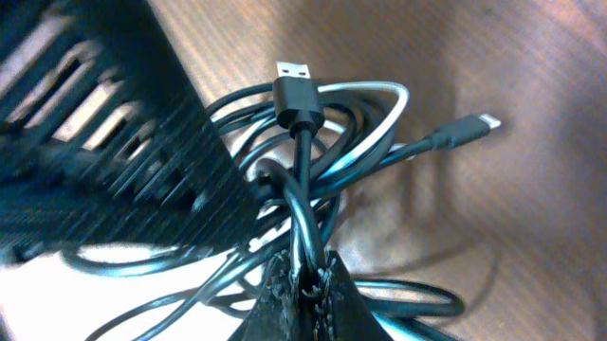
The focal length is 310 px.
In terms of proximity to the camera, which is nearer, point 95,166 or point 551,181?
point 95,166

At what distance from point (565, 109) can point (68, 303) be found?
309 millimetres

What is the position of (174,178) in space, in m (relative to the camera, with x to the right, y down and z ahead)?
(-0.025, 0.002, 0.061)

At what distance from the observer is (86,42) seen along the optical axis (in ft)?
0.132

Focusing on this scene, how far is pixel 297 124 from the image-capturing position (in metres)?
0.114

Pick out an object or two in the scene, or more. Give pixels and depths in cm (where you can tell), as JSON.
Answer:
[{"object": "USB plug", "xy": [296, 90], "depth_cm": 12.0}, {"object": "black cable", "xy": [303, 189]}, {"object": "small plug", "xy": [474, 127], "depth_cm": 14.4}]

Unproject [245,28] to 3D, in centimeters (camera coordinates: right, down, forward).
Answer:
(-3.4, -8.6, 18.7)

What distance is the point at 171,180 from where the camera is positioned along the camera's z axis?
6.1cm

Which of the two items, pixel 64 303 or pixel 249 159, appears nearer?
pixel 249 159

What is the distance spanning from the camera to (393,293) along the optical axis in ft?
0.502

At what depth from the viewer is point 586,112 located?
0.139 m

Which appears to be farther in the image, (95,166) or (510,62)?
(510,62)

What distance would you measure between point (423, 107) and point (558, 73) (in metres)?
0.061

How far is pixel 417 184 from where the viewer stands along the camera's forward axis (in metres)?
0.155

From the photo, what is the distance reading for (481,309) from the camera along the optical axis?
14.3 centimetres

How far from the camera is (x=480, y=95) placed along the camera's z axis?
0.151 meters

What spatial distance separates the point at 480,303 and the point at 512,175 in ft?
0.204
